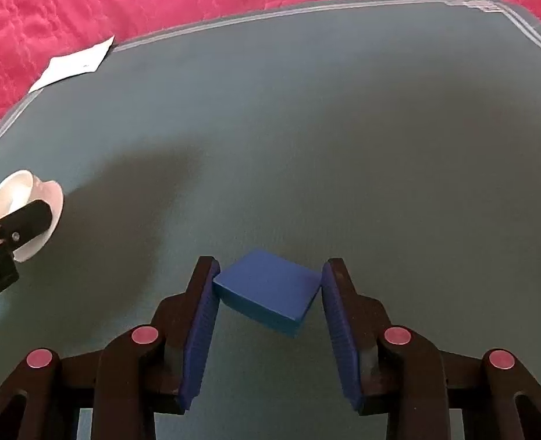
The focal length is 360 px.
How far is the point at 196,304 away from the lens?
0.300 feet

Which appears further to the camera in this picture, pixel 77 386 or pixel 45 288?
pixel 45 288

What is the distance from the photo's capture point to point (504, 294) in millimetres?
143

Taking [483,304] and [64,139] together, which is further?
[64,139]

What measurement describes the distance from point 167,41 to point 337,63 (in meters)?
0.278

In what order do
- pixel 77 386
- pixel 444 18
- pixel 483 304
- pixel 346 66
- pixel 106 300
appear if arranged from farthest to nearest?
pixel 444 18, pixel 346 66, pixel 106 300, pixel 483 304, pixel 77 386

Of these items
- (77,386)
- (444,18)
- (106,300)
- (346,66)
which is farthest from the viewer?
(444,18)

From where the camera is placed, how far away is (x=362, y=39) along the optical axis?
33.7 cm

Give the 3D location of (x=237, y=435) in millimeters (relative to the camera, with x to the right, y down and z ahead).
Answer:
(-13, 90, 130)

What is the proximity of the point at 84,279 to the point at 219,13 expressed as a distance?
45.4 centimetres

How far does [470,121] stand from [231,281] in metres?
0.214

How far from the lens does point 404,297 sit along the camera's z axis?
157 millimetres

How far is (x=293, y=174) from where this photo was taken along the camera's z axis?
22.4 centimetres

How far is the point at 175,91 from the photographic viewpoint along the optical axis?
1.103 ft

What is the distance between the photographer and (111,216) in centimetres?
23.1

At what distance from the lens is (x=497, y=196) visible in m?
0.180

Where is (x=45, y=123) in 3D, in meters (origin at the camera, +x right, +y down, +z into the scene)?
(-0.275, -0.109, 0.364)

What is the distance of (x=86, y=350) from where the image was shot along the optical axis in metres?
0.165

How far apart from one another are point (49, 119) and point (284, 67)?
0.295 m

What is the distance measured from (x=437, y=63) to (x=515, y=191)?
16.7cm

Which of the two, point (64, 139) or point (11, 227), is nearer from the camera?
point (11, 227)

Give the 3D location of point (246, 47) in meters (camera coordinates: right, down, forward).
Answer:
(-0.028, -0.195, 0.375)

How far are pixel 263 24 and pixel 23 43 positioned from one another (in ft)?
1.636
